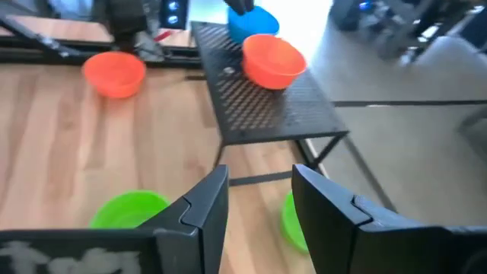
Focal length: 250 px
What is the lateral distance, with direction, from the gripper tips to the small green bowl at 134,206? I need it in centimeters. Should be 18.2 centimeters to the left.
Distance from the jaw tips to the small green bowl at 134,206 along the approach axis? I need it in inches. Close to 9.0 inches.
